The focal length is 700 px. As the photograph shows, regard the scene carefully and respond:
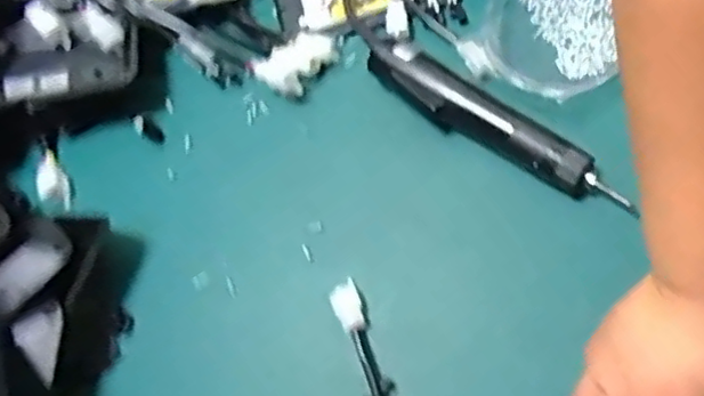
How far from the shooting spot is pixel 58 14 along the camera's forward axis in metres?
0.63

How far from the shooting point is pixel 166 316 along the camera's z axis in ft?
1.86

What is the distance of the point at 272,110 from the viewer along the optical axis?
60.7 centimetres

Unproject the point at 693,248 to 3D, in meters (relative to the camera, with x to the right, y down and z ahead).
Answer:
(0.174, 0.026, 0.331)

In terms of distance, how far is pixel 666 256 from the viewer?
1.111ft

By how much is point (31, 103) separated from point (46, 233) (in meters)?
0.13

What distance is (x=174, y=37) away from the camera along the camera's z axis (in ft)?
2.09

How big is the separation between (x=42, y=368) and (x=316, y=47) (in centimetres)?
29.6

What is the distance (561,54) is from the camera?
54.5 centimetres

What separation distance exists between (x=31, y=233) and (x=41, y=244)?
0.045 feet

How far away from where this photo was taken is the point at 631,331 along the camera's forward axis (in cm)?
38.1

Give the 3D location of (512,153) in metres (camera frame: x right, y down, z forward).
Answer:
(0.120, -0.033, 0.506)

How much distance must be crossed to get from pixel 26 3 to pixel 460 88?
0.36 m

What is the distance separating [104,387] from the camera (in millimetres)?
554

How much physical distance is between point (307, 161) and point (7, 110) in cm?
22.1

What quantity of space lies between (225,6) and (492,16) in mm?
231

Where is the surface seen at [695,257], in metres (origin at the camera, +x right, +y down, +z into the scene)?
(0.176, 0.031, 0.333)

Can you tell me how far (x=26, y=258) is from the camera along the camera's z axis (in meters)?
0.55
